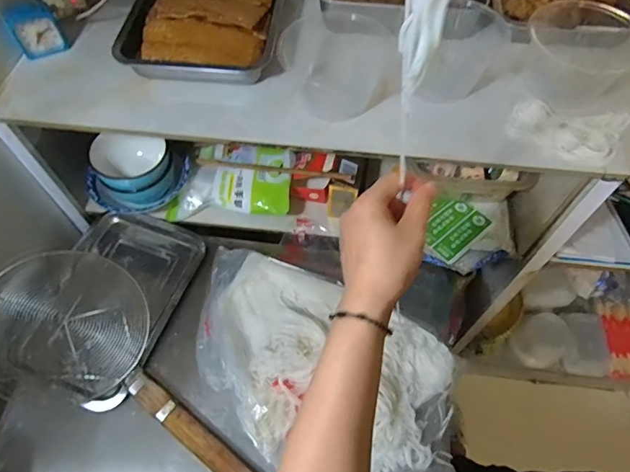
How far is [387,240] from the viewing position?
334 millimetres

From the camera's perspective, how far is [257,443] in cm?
59.0

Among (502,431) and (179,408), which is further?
(502,431)

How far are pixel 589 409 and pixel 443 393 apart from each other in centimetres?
92.1

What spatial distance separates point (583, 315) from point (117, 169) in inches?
46.26

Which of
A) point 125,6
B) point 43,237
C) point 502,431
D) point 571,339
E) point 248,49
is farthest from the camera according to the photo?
point 502,431

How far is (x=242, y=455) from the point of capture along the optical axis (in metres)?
0.59

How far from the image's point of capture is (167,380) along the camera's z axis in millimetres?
646

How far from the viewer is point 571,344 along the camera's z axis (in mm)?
1120

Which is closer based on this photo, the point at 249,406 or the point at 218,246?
the point at 249,406

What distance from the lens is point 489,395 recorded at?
1285 millimetres

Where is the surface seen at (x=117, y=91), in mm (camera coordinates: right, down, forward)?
(-268, -196, 603)

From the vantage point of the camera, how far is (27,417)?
1.998ft

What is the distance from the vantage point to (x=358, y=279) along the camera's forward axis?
32.8cm

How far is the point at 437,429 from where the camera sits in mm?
600

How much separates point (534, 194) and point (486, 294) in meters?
0.28

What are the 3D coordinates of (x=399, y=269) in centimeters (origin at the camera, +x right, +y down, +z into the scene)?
(6.3, 2.5, 32.9)

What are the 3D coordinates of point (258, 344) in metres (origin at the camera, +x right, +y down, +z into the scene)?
(-0.086, 0.164, 0.674)

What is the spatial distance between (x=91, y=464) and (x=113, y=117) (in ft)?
1.50

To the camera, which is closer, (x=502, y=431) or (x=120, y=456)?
(x=120, y=456)

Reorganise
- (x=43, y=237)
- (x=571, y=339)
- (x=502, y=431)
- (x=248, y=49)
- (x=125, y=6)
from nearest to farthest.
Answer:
(x=248, y=49)
(x=125, y=6)
(x=43, y=237)
(x=571, y=339)
(x=502, y=431)

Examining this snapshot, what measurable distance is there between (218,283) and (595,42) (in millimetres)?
660

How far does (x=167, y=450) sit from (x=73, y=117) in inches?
18.01
